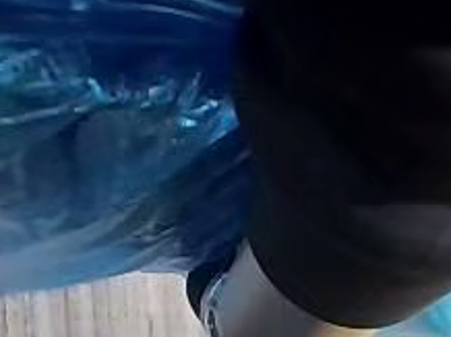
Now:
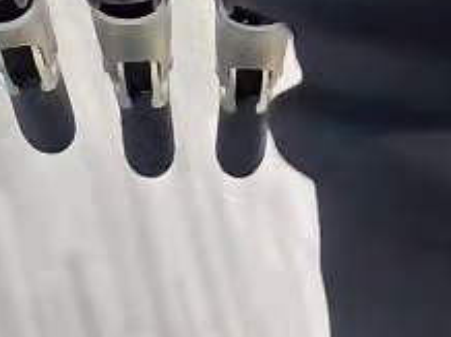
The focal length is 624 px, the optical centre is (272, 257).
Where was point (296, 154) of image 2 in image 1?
on the gripper
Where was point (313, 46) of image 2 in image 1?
on the gripper
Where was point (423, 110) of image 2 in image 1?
on the gripper
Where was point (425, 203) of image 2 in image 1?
on the gripper
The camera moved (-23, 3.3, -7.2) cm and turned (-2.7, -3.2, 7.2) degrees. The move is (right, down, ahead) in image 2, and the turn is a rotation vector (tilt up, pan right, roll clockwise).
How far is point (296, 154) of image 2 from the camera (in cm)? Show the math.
Same point in image 1: it moves with the camera, so can't triangulate
Depth by eye ≈ 7.6 cm
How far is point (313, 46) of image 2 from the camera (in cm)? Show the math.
Same point in image 1: it moves with the camera, so can't triangulate
Depth by eye ≈ 6.6 cm
